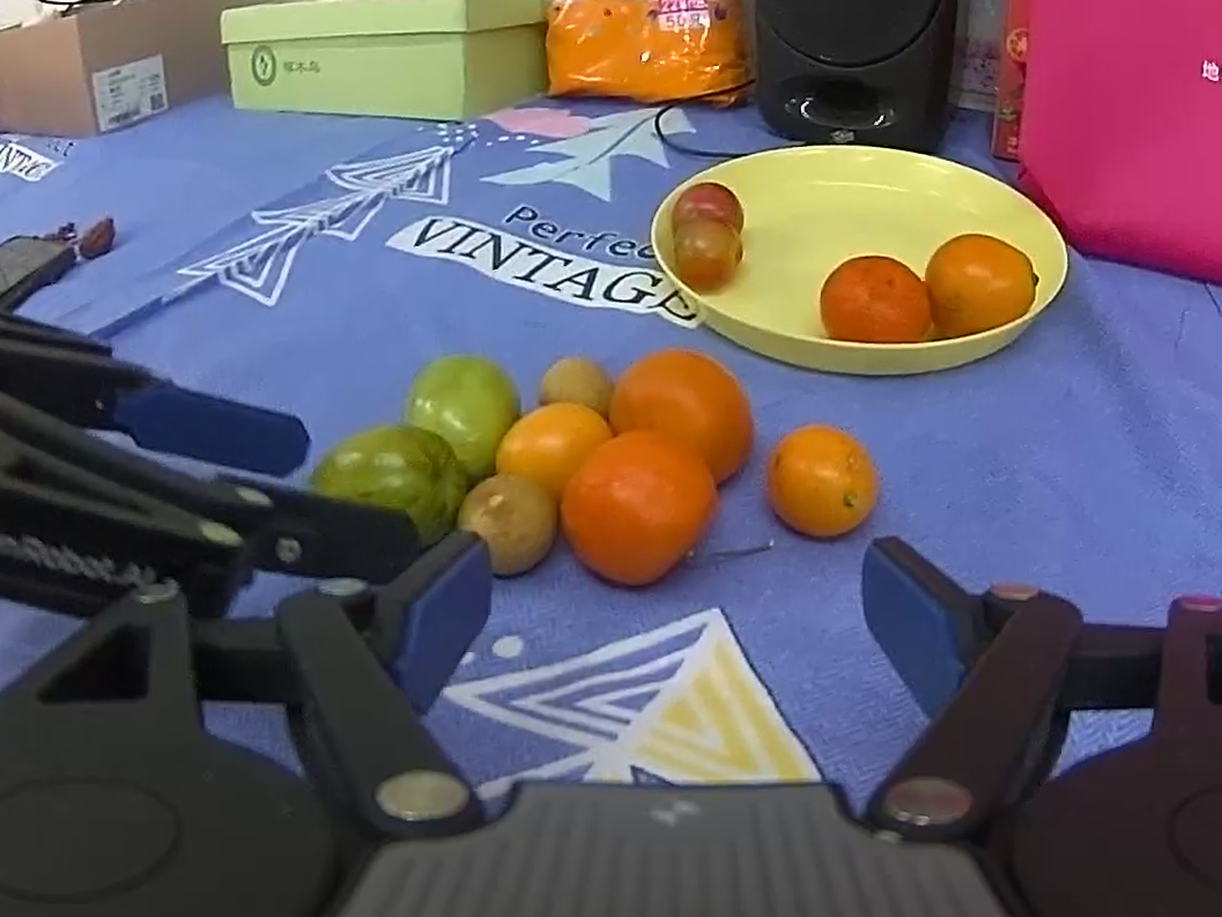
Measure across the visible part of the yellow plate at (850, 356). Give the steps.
Actual size ≈ 18.2 cm
Edge pixels: (655, 255), (1070, 268)
Apparent size = √((1070 − 655)² + (268 − 255)²) = 415 px
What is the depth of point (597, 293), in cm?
37.9
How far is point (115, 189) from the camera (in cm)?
53.0
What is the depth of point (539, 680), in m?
0.190
